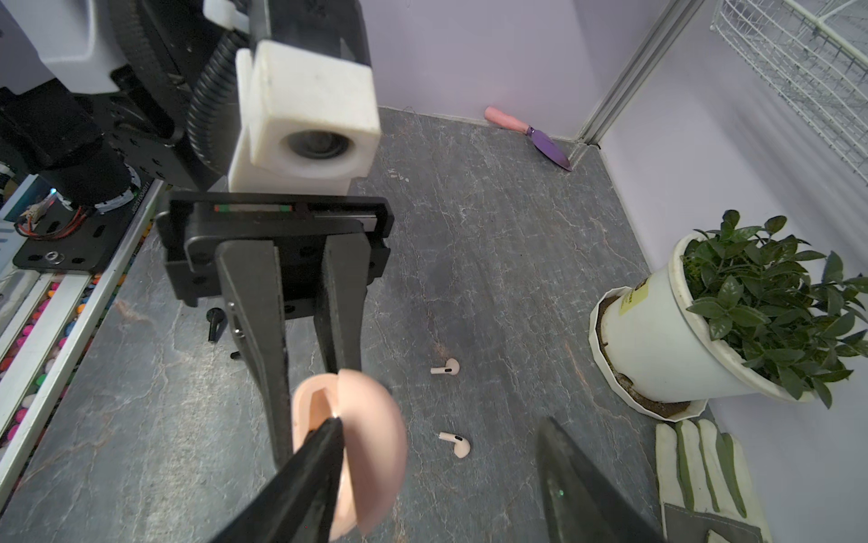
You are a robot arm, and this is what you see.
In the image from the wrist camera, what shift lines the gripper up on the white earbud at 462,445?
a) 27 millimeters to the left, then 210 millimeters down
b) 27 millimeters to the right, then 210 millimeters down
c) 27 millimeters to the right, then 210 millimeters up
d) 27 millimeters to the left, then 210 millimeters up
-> b)
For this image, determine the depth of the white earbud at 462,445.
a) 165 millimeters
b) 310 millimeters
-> b)
